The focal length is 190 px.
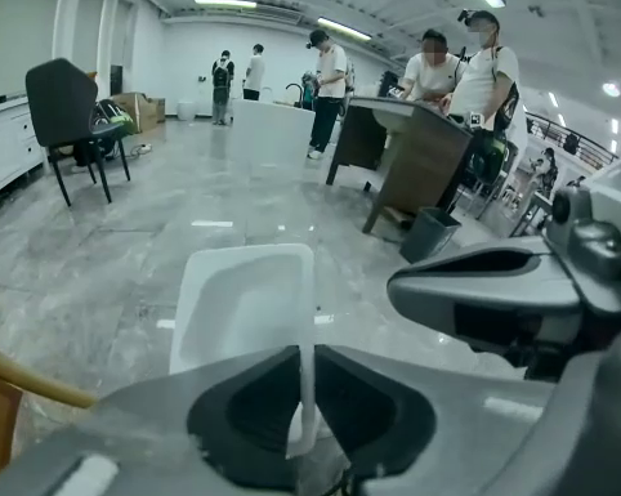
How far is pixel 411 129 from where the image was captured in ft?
2.557

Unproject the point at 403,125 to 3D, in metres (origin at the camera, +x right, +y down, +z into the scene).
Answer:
(0.539, -0.702, 0.957)

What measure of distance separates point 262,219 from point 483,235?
2.462 meters

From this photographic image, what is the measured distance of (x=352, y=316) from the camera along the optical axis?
67.1 cm

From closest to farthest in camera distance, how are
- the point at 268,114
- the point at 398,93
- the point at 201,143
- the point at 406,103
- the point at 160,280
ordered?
the point at 160,280
the point at 406,103
the point at 398,93
the point at 268,114
the point at 201,143

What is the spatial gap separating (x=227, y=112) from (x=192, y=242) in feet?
14.302

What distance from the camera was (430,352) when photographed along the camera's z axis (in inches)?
24.06

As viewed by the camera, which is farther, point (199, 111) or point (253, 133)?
point (199, 111)

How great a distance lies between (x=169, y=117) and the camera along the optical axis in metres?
3.789

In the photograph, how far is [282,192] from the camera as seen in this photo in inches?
52.75

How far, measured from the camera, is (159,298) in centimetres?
52.5

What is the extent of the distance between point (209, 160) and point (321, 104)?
5.158 feet

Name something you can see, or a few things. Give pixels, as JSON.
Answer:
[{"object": "tray", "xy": [245, 300]}]

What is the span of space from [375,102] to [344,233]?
0.818m

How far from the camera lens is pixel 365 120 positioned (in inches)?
53.10

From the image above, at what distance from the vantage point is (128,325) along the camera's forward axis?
16.70 inches

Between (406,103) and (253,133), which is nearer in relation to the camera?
(406,103)

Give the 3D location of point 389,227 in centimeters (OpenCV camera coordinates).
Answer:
(55.7, -14.5, 131.7)
